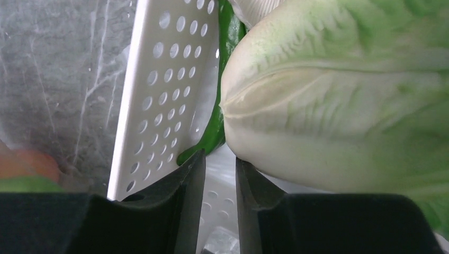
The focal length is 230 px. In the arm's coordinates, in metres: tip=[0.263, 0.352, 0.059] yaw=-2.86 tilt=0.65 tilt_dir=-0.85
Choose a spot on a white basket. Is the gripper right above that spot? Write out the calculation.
White basket: pixel (172, 71)
Going straight down, the gripper lands at: (239, 132)
Error right in the picture: about -0.027 m
Error up in the picture: about 0.053 m
Picture right, in the arm's axes = (cos(yaw), sin(yaw)) = (cos(-2.86), sin(-2.86)) = (-0.961, -0.278)
Picture up, in the arm's axes = (-sin(yaw), cos(yaw)) = (0.278, -0.961)
Move = error right * picture right + error up * picture up = -0.027 * (-0.961, -0.278) + 0.053 * (0.278, -0.961) = (0.041, -0.043) m
Target = tip + move = (0.263, 0.352) + (0.041, -0.043) = (0.304, 0.309) m
Distance to move = sqrt(0.041^2 + (-0.043)^2) = 0.059 m
Lined up (within 0.02 m)? 0.059 >= 0.02, so no
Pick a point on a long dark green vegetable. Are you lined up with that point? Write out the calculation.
Long dark green vegetable: pixel (233, 29)
Going straight down, the gripper lands at: (239, 132)
Error right in the picture: about 0.003 m
Error up in the picture: about 0.078 m
Picture right, in the arm's axes = (cos(yaw), sin(yaw)) = (cos(-2.86), sin(-2.86)) = (-0.961, -0.278)
Picture up, in the arm's axes = (-sin(yaw), cos(yaw)) = (0.278, -0.961)
Move = error right * picture right + error up * picture up = 0.003 * (-0.961, -0.278) + 0.078 * (0.278, -0.961) = (0.019, -0.076) m
Target = tip + move = (0.263, 0.352) + (0.019, -0.076) = (0.282, 0.276) m
Distance to move = sqrt(0.019^2 + (-0.076)^2) = 0.078 m
Lined up (within 0.02 m)? 0.078 >= 0.02, so no
